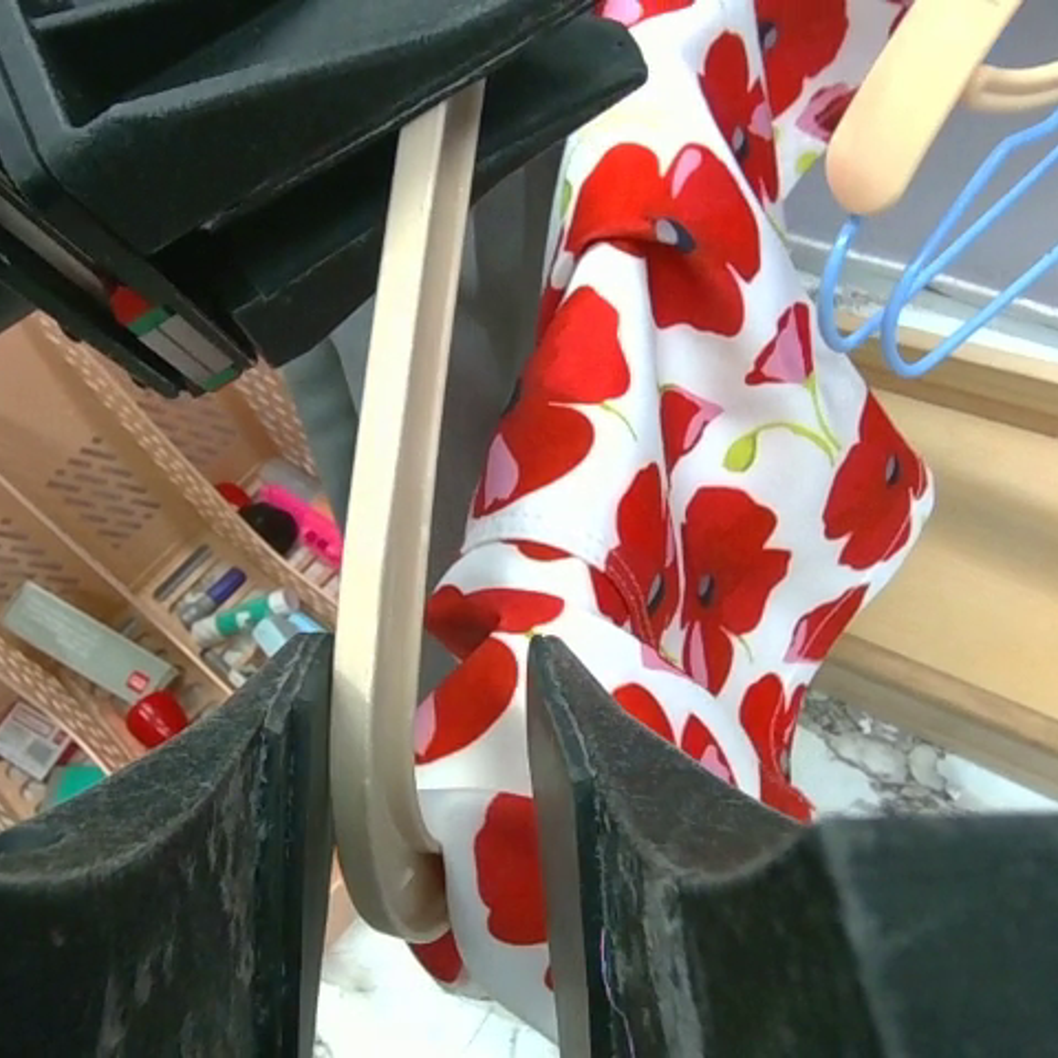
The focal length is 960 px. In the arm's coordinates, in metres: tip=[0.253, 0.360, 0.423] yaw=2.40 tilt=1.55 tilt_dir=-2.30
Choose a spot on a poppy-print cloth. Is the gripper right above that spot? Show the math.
Poppy-print cloth: at (699, 512)
Where the gripper would land: (434, 656)
Gap right in the picture: about 0.045 m
Gap up in the picture: about 0.079 m
Picture right, in the arm's axes = (cos(yaw), sin(yaw)) = (cos(2.40), sin(2.40)) = (-0.737, 0.675)
Picture up, in the arm's axes = (-sin(yaw), cos(yaw)) = (-0.675, -0.737)
Move = gap right * picture right + gap up * picture up = 0.045 * (-0.737, 0.675) + 0.079 * (-0.675, -0.737) = (-0.086, -0.028) m
Target = tip + move = (0.253, 0.360) + (-0.086, -0.028) = (0.167, 0.332) m
Distance to move = sqrt((-0.086)^2 + (-0.028)^2) = 0.090 m
Lined up (within 0.02 m)? 0.090 >= 0.02, so no
